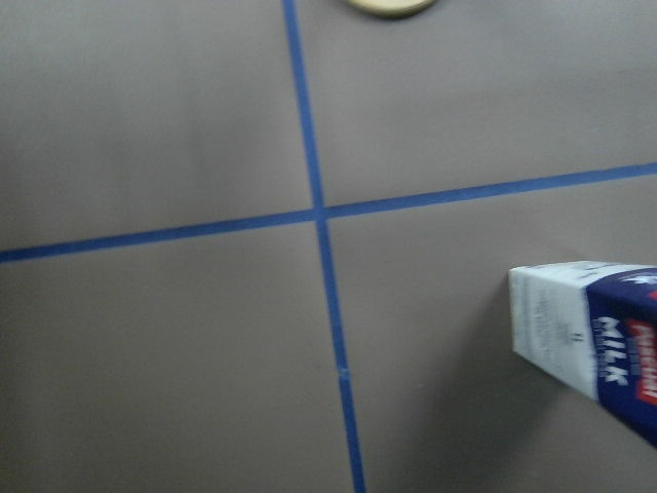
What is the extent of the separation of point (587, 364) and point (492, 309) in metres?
0.113

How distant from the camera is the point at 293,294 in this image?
1.251 ft

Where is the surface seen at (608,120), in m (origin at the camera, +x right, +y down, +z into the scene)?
(0.217, -0.100, 0.370)

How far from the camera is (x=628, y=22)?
362mm

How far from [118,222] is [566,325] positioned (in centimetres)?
33.0

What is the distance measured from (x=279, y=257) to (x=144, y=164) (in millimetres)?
127

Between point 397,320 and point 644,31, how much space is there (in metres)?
0.293

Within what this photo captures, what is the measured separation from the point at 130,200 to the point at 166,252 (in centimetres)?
4.8

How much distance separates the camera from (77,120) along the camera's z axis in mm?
367

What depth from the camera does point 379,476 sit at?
396 millimetres

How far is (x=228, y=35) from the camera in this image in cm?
36.2

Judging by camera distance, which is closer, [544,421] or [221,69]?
[221,69]

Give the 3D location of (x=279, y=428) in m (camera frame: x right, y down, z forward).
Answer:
(-0.040, 0.147, 0.392)

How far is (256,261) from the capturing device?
14.90 inches

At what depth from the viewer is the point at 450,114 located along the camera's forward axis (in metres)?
0.369

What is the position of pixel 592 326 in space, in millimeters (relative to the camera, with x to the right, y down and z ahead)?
(149, 43, 269)

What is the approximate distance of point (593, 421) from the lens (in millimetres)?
393

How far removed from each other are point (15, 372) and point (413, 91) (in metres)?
0.388

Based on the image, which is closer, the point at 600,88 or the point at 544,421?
the point at 600,88

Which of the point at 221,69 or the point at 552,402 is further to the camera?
the point at 552,402

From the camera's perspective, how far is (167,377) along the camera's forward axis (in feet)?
1.269
